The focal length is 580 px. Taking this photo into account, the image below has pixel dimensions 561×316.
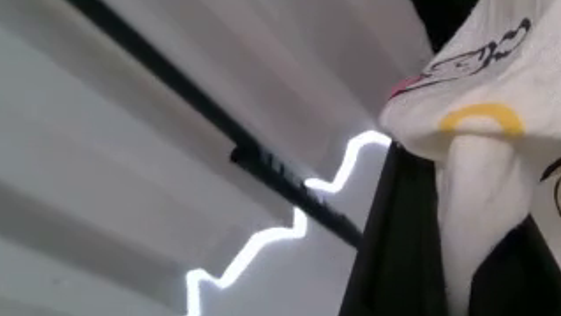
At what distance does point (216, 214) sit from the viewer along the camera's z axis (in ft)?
4.321

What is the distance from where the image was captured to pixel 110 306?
135.6 cm

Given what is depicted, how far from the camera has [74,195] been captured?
1.145m

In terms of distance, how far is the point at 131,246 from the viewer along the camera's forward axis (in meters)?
1.280

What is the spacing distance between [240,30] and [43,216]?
1.649 ft

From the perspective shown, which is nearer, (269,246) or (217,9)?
(217,9)

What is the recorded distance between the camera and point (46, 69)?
96.9cm

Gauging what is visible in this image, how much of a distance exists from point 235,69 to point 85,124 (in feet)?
0.922

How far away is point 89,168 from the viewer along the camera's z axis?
1.120 metres

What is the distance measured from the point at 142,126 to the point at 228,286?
0.532m

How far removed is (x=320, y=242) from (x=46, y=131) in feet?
2.096

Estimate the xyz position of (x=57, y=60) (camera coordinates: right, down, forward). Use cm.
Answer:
(-34.4, -15.4, 97.1)

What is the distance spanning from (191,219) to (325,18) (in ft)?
1.729

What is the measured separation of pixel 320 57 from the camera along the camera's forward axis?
1.170 meters

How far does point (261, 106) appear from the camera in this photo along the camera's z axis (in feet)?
3.959

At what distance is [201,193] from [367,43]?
1.555 feet

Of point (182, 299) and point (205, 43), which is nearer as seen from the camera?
point (205, 43)

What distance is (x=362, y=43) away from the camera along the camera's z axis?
117.8 centimetres

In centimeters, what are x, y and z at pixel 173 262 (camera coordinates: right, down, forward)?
(-23.4, 23.7, 135.9)

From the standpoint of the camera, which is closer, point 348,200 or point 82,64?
point 82,64

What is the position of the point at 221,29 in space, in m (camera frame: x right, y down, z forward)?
(-0.101, -0.234, 1.067)
